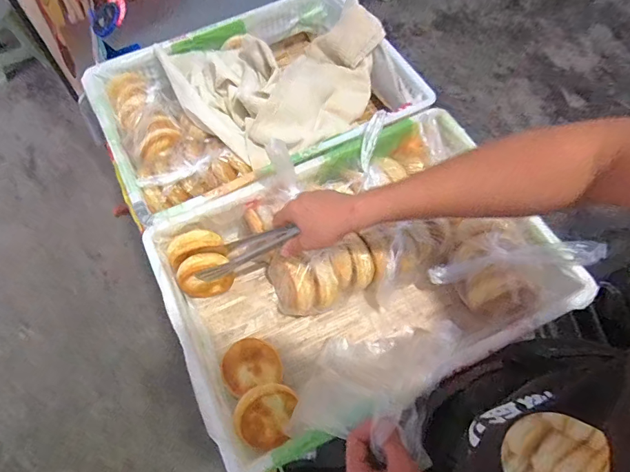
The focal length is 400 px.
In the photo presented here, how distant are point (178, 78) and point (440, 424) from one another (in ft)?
2.38

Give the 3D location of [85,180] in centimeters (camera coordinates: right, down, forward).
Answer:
(-106.7, -25.9, 175.6)

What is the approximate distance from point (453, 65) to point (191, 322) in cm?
207.3

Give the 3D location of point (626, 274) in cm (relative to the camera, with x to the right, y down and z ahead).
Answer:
(84.1, 11.0, 118.6)

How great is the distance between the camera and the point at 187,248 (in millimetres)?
653

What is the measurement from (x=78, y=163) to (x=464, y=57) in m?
2.03

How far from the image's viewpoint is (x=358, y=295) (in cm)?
72.3

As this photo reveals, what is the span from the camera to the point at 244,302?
71.0 cm

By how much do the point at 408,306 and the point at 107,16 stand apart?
88.3cm

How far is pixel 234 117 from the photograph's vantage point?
778 mm

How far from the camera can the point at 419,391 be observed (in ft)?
1.68

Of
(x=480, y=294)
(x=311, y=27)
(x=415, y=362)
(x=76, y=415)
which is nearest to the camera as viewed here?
(x=415, y=362)

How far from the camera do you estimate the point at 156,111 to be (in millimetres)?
777

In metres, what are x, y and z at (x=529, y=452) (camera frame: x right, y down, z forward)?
(0.173, 0.178, 0.338)

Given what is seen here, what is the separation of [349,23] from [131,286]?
4.094 ft

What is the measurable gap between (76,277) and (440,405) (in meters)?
1.56

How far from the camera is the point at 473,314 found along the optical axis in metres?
0.71

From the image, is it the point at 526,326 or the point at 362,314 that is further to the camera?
the point at 362,314

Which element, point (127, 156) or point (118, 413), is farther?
point (118, 413)

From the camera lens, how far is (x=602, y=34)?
229.5 centimetres

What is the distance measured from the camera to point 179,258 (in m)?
0.66

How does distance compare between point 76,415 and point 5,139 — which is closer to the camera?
point 76,415

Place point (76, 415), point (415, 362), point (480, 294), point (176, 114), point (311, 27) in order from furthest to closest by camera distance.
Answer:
point (76, 415) > point (311, 27) > point (176, 114) > point (480, 294) > point (415, 362)
